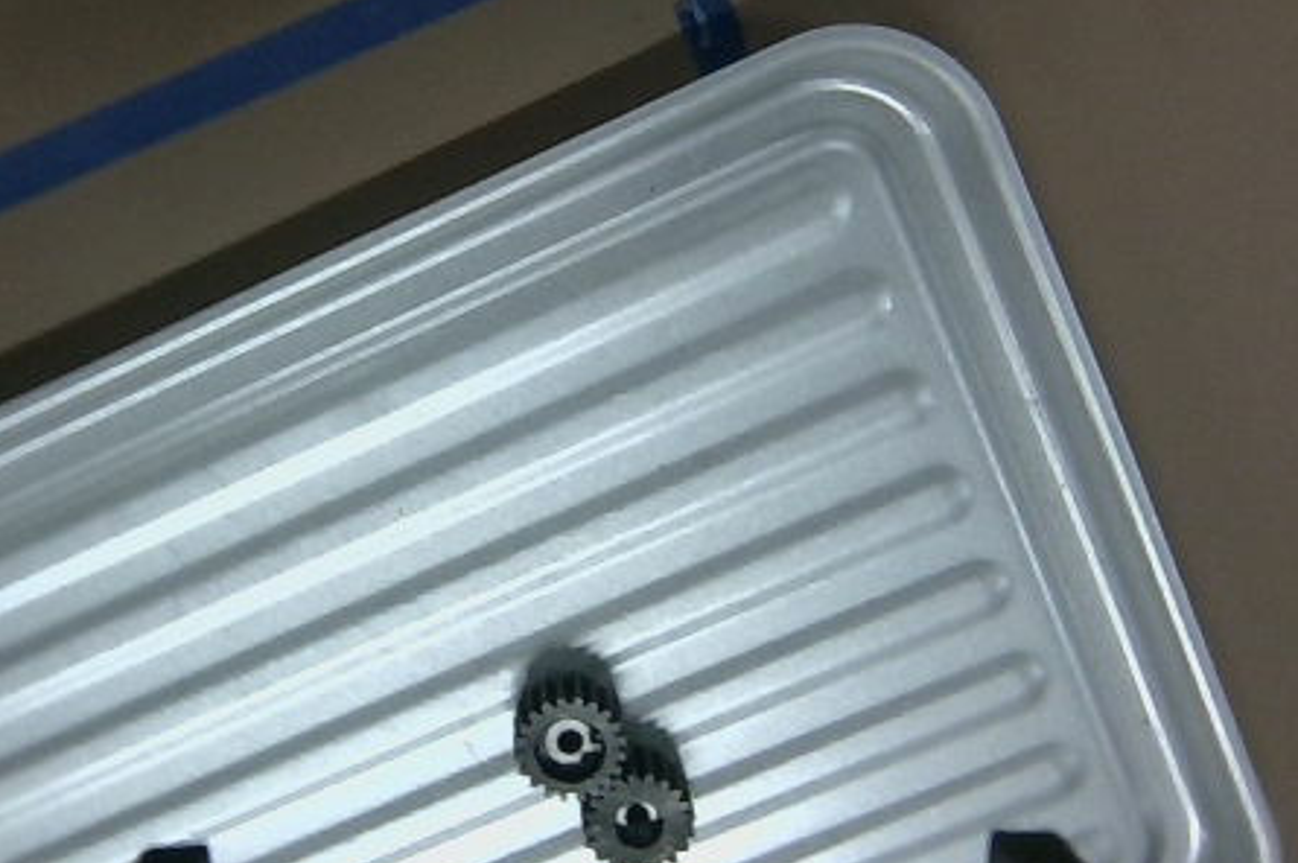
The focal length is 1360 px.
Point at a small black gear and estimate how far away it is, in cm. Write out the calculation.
Location: (567, 733)
Endpoints: (570, 672), (570, 794)
Span in the image = 794 - 672 = 122 px
Real span ≈ 2.3 cm
Distance from the camera = focal length * real span / span in the image = 1360 * 2.3 / 122 = 25.6 cm
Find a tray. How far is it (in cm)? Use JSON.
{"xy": [724, 403], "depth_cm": 25.4}
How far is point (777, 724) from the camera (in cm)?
26.5
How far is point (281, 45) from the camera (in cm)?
24.5
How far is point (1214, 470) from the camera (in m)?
0.256
